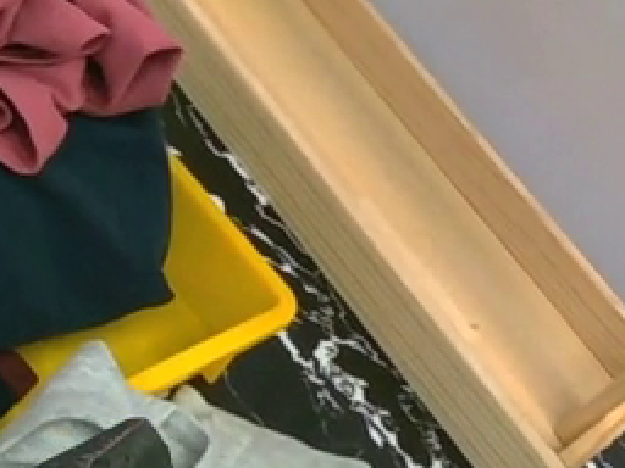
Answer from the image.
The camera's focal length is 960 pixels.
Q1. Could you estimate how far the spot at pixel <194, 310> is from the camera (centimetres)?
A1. The depth is 60.5 centimeters.

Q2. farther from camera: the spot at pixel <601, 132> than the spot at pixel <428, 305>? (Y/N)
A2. Y

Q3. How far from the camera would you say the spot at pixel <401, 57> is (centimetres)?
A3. 89.4 centimeters or so.

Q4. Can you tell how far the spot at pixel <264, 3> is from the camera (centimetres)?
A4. Somewhere near 91.3 centimeters.

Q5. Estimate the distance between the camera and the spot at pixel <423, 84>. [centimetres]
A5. Roughly 88.3 centimeters.

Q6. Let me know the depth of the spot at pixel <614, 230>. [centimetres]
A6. I'd estimate 86.9 centimeters.

